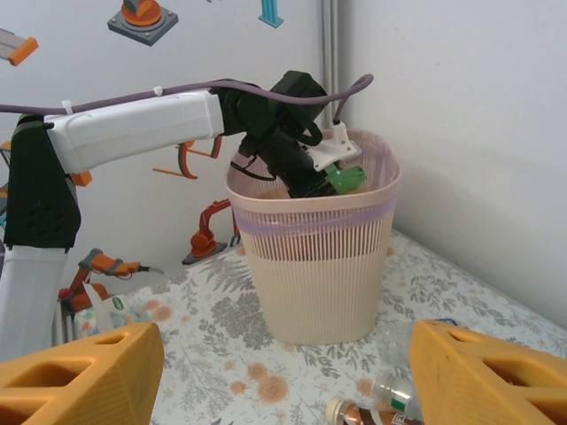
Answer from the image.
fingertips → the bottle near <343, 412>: 44.4 centimetres.
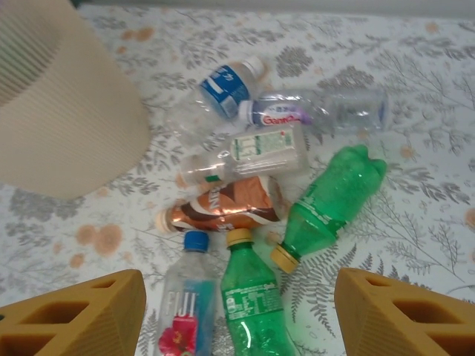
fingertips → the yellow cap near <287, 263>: 22.8 centimetres.
